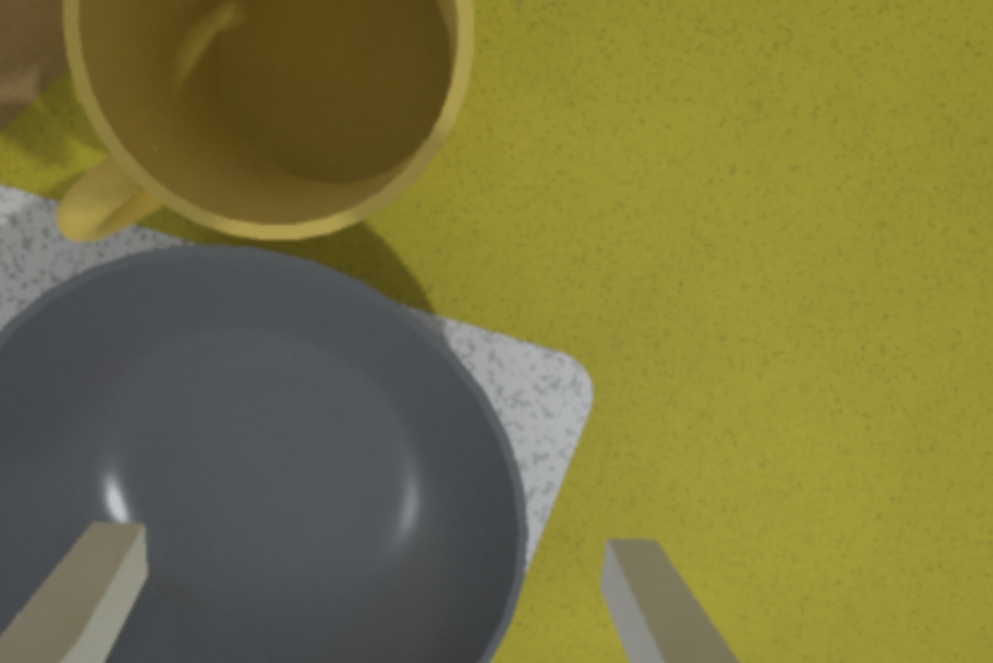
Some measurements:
find the forward offset of the bowl at (250, 496) from the fingertips along the approach axis
(A) 4.9 inches (B) 2.4 inches
A
How far left or right of the fingertips is the bowl at (250, 496)?
(A) 2.0 inches to the left (B) 2.0 inches to the right
A
Give the distance from the end effector fingertips to the mug at (262, 34).
(A) 3.1 inches (B) 4.5 inches (C) 6.5 inches (D) 9.4 inches
C
Straight-line distance, gripper fingertips to the spot at (707, 408)?
(A) 6.6 inches (B) 31.6 inches (C) 3.0 inches (D) 14.4 inches
A
Compute the lateral displacement of the spot at (269, 530) from the center of the fingertips.
(A) 1.7 inches to the right (B) 1.7 inches to the left
B
Teleop check — nudging the hand 7.2 inches forward, would it still be short of the spot at (269, 530)?
(A) Yes (B) No
B
